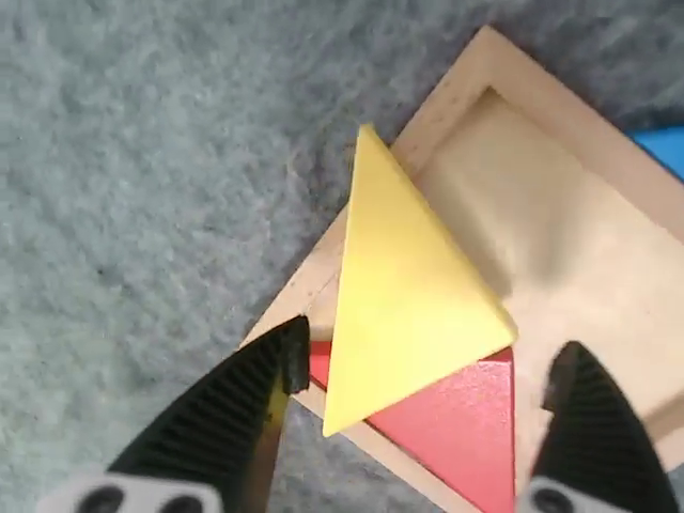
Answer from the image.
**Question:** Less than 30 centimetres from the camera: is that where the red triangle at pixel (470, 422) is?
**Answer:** yep

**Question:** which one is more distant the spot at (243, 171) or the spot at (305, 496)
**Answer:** The spot at (305, 496) is the more distant one.

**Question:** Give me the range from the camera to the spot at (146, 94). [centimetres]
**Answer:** Depth: 15.4 centimetres.

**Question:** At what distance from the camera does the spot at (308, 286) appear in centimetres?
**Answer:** I'd estimate 15.6 centimetres.

